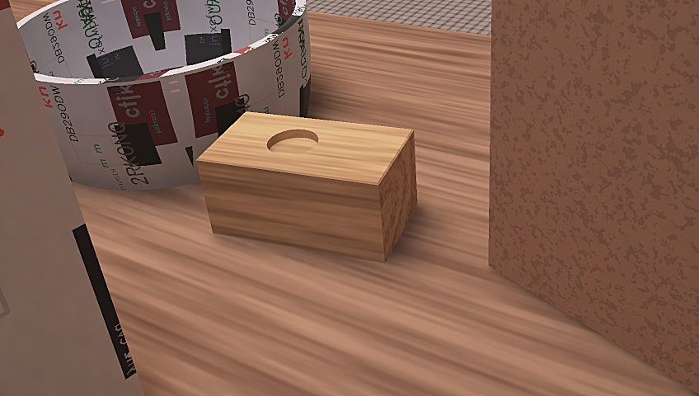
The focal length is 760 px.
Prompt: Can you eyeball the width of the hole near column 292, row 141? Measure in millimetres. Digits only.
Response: 17

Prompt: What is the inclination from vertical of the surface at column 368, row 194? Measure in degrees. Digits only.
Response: 0

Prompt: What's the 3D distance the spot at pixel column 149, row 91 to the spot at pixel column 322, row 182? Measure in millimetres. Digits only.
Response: 75

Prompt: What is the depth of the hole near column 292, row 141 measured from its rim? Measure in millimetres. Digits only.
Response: 3

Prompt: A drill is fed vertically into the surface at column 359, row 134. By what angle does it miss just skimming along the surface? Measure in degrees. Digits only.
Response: 90

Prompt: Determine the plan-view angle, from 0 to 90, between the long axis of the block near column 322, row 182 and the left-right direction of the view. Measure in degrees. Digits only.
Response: 22

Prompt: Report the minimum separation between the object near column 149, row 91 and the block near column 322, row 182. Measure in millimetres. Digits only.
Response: 9

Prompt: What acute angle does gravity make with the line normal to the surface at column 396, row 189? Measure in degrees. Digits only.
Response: 90

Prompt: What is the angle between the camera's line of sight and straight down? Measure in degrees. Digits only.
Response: 57

